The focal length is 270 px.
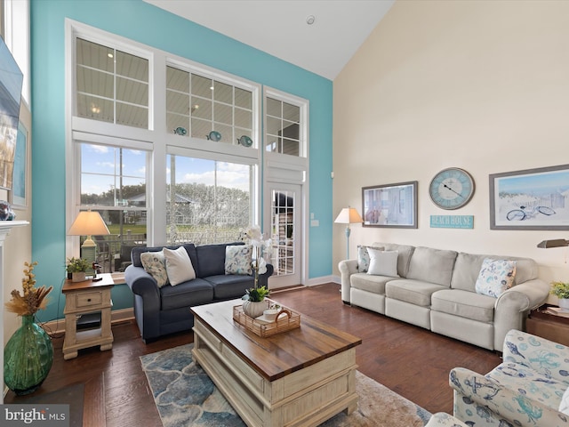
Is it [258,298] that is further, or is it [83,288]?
[83,288]

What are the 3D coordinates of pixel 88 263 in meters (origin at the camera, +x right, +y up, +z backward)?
(-2.08, -0.53, -2.91)

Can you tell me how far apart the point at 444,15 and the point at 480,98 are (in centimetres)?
143

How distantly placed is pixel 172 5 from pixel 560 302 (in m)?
5.79

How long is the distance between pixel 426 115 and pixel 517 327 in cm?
309

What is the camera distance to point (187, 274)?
3.35 metres

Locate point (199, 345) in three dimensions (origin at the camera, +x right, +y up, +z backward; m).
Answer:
(-0.78, -1.21, -2.52)

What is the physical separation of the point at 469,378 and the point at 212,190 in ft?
13.0

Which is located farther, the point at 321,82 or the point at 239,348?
the point at 321,82

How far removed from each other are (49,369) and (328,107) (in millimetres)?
5745

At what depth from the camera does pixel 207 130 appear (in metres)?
4.43

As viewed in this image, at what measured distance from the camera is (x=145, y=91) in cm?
389

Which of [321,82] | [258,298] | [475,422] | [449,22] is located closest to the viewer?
[475,422]

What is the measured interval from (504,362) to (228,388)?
1.84m

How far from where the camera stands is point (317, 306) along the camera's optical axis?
4.17 m

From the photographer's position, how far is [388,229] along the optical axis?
15.5 ft

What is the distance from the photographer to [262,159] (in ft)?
16.1

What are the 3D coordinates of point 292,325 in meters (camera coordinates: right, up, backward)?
(0.06, -0.84, -2.06)

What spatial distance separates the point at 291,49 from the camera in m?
4.97

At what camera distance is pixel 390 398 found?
2.03m

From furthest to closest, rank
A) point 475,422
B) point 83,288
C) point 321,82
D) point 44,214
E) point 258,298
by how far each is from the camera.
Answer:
point 321,82 > point 44,214 > point 83,288 > point 258,298 > point 475,422

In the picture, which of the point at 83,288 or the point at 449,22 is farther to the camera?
the point at 449,22

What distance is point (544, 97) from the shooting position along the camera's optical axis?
3135 millimetres
